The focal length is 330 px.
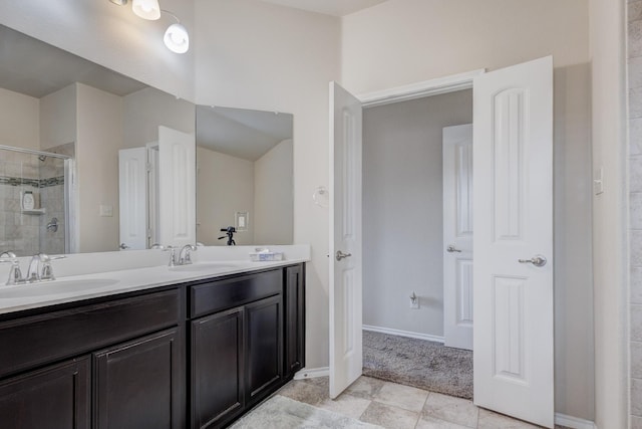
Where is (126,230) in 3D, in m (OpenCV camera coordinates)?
(-1.13, 0.09, 1.90)

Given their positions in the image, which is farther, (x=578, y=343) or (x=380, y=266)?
(x=380, y=266)

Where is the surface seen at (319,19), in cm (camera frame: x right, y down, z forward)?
(-1, -152, 254)

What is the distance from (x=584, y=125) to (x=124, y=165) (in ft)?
8.62

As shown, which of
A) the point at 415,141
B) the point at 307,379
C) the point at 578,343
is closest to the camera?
the point at 578,343

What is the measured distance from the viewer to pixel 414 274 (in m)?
3.32

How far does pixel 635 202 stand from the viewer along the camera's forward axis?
124cm

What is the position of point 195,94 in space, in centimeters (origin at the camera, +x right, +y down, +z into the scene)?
(-91, -86, 235)

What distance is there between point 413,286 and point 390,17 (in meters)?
2.41

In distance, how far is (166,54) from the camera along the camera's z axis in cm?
215

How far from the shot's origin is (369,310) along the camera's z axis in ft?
11.6

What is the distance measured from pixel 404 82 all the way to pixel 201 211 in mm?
1726

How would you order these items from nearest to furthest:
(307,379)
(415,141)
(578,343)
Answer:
(578,343) → (307,379) → (415,141)

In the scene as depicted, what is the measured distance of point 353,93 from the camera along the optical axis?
2531 mm

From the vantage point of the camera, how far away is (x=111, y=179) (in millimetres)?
1827

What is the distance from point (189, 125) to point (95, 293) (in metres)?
1.43

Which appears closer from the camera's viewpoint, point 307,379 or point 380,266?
point 307,379

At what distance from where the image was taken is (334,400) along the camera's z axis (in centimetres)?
210

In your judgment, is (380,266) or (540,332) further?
(380,266)

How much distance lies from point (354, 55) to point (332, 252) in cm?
156

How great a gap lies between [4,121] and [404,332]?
11.0ft

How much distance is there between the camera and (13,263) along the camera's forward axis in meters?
1.40

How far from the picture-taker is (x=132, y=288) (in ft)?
4.36
